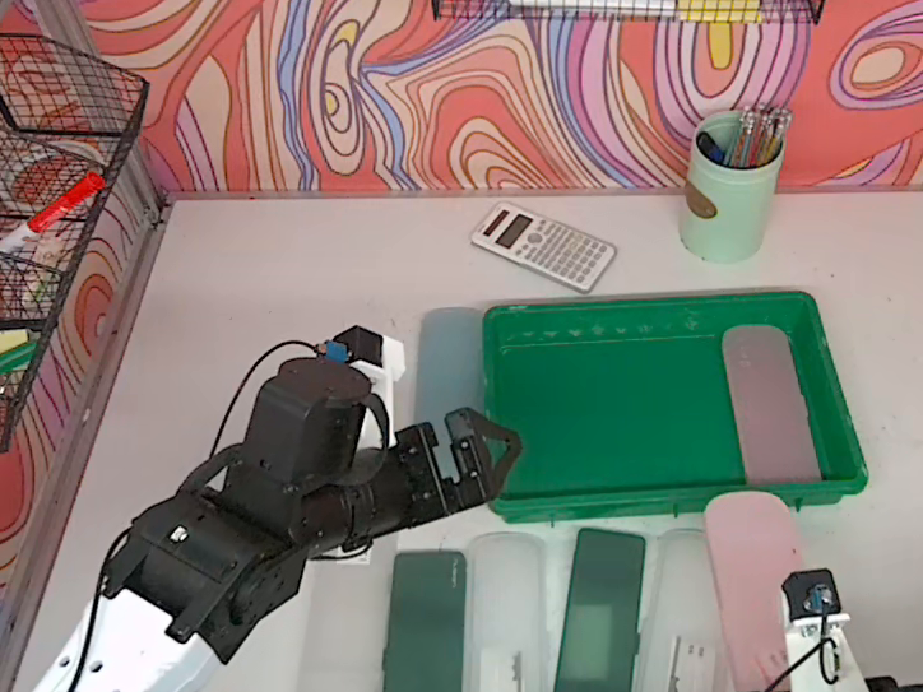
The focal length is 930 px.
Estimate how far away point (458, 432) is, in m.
0.650
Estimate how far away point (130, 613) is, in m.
0.477
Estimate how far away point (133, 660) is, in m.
0.461
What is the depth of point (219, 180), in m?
1.257
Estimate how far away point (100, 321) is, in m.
1.153
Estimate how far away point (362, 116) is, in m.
1.178
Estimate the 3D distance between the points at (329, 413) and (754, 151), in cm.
68.6
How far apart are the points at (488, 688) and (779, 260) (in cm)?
61.9
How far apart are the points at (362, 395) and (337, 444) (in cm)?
3.2
